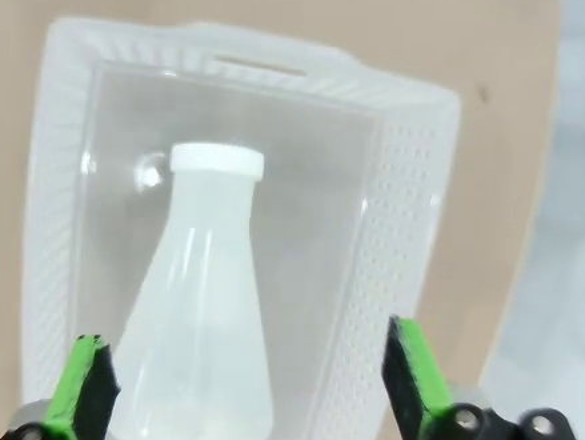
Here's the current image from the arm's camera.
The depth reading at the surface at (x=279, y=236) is 319 mm.
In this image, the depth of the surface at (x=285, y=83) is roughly 281 mm.
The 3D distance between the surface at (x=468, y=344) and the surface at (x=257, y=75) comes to 272 mm.
